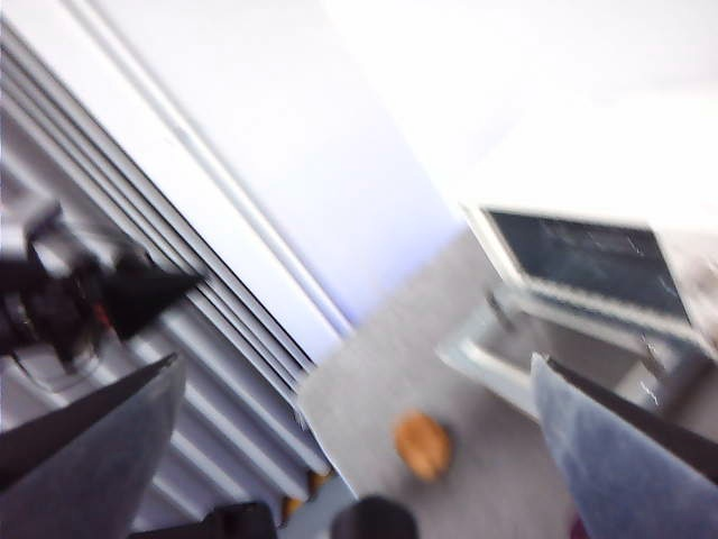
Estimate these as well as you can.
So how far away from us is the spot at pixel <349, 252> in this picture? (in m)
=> It's about 1.519 m away.
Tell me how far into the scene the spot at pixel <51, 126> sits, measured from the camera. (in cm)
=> Close to 118.5 cm.
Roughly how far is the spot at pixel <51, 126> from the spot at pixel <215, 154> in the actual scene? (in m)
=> Approximately 0.370 m.
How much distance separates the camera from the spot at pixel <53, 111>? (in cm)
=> It's roughly 117.7 cm from the lens.
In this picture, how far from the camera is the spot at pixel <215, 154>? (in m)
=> It's roughly 1.306 m from the lens.
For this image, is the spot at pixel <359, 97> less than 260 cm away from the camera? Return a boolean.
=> True
